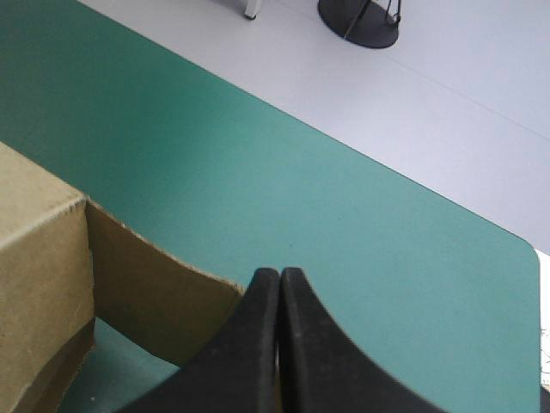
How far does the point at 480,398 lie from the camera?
50.7 centimetres

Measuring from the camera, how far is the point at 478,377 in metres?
0.522

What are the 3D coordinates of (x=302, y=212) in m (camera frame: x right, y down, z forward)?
(0.040, 0.036, 0.589)

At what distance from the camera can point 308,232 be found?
572 millimetres

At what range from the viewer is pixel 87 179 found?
1.710 ft

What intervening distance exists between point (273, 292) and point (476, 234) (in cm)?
64.2

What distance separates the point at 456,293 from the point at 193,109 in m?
0.457

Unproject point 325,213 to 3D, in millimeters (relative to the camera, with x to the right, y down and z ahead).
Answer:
(72, 39, 599)

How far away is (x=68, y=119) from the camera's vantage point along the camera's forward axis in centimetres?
56.3

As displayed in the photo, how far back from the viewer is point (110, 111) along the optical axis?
1.939 ft

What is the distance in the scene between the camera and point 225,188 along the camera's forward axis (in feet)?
1.885

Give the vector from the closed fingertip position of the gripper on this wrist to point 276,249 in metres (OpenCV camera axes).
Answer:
(0.001, 0.048, 0.421)

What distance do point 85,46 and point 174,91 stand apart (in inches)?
5.89

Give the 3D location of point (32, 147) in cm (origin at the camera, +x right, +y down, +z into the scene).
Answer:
(-29.6, -4.8, 52.4)

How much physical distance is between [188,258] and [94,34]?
40.5 centimetres

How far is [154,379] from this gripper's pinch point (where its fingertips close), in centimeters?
35.6

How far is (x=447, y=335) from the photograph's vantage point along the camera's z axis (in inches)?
21.39

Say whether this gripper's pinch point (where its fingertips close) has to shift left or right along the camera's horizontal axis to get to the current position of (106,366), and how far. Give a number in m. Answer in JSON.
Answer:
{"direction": "left", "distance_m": 0.163}

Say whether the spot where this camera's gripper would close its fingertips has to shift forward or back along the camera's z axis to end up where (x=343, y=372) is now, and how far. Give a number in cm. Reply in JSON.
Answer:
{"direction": "back", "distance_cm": 5.2}

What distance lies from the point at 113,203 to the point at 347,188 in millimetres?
330

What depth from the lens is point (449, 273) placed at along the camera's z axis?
603 millimetres

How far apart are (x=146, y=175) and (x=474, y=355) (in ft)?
1.554
